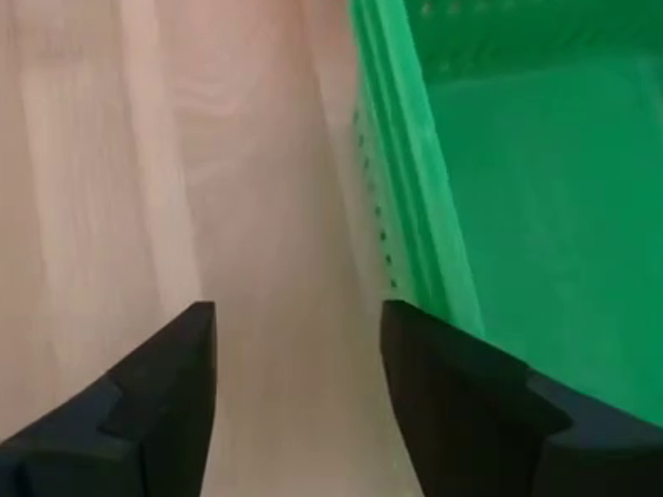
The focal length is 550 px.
distance from camera to the spot at [504, 207]: 16.2 centimetres
measured depth of the spot at [215, 301]: 14.7 centimetres
distance from camera to the spot at [559, 276]: 16.3 centimetres
camera-to-spot at [64, 24] distance: 14.9 centimetres
further back: the spot at [9, 403] or the spot at [480, 195]: The spot at [480, 195]
